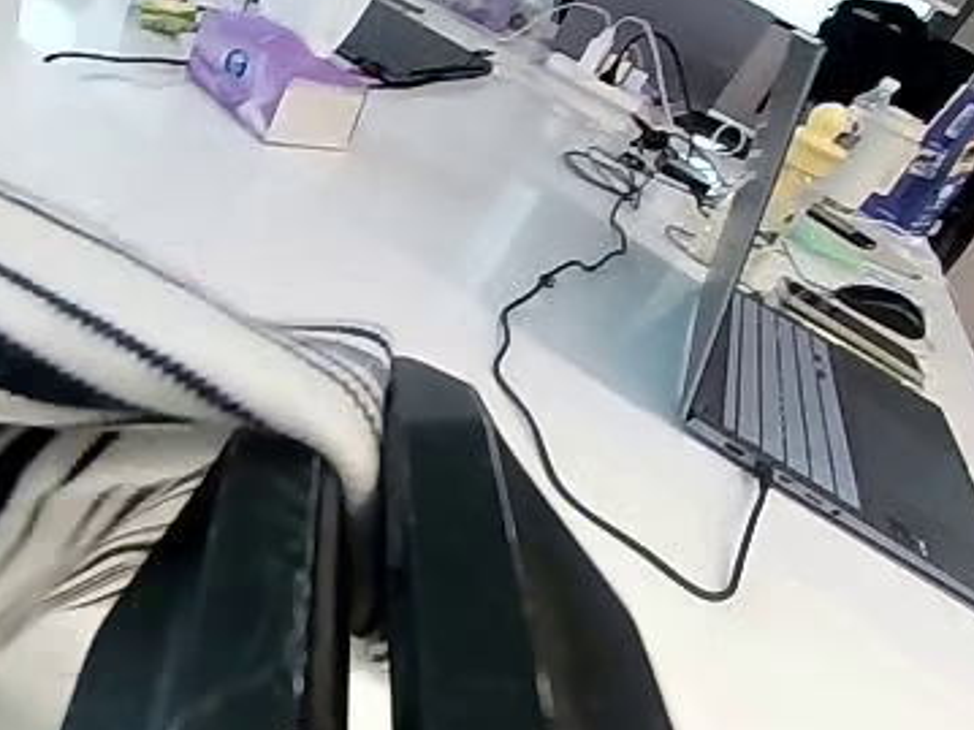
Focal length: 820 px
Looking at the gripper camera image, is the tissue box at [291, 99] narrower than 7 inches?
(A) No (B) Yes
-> (B)
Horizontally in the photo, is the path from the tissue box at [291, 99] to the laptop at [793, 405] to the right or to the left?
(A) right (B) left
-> (A)
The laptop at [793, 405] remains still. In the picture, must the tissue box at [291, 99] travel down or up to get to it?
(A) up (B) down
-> (B)
